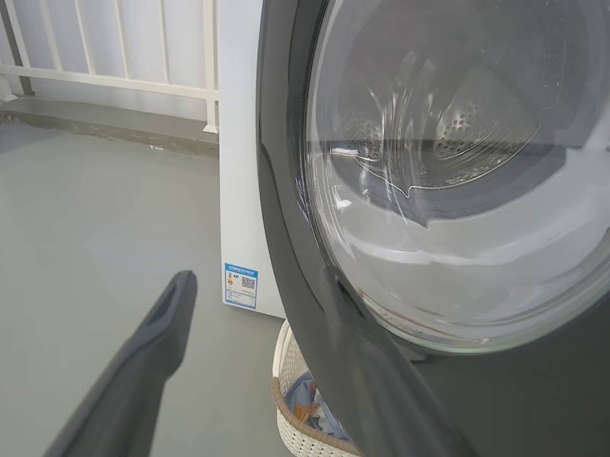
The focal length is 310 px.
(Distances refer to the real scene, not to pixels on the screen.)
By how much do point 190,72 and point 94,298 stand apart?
0.857 meters

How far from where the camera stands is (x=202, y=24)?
38.50 inches

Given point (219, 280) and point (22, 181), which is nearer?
point (219, 280)

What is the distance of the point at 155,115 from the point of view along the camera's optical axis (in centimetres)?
119.1

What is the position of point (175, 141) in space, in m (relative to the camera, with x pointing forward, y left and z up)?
(1.077, 0.467, 0.315)

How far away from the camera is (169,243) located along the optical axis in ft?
2.417

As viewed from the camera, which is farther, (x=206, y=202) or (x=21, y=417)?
(x=206, y=202)

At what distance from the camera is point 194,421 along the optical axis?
0.448m

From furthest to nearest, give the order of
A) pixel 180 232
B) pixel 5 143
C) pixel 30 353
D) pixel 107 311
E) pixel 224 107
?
pixel 5 143 → pixel 180 232 → pixel 107 311 → pixel 30 353 → pixel 224 107

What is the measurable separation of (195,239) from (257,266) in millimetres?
296

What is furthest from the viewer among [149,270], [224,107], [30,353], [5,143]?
[5,143]

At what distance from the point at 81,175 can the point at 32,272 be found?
43.6cm

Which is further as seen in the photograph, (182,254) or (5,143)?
(5,143)

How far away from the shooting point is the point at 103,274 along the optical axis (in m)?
0.630

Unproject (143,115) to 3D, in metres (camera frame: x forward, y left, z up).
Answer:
(1.174, 0.644, 0.454)

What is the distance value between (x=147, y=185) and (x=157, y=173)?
77 mm

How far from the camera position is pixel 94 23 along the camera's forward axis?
98.2 centimetres

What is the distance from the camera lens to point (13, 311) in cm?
52.1

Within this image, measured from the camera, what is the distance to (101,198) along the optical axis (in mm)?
836

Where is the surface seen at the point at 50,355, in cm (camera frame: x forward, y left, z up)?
(47.6, 42.5, -21.6)

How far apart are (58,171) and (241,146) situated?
0.865 meters

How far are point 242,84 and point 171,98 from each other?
0.970 m

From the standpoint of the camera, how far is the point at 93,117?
3.617 ft
